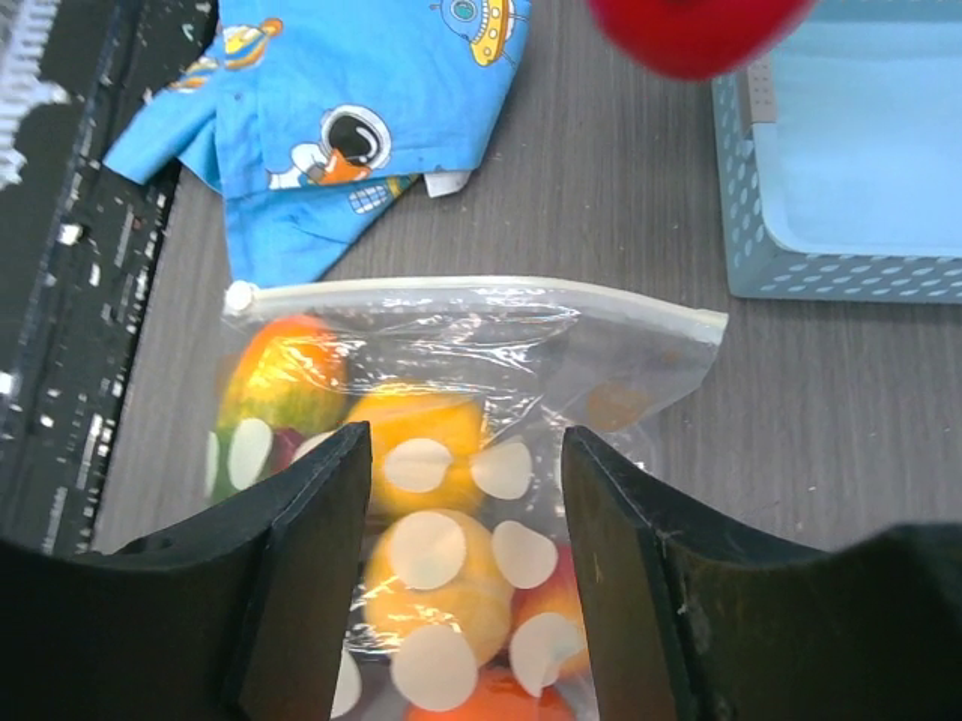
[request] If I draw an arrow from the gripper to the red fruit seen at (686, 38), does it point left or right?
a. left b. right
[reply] b
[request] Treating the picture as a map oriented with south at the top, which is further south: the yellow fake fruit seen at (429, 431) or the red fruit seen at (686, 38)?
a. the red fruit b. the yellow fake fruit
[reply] a
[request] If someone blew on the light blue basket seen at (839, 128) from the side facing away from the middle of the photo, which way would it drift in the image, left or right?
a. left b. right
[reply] a
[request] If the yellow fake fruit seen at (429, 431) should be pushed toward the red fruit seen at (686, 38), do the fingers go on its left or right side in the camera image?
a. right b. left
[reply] b
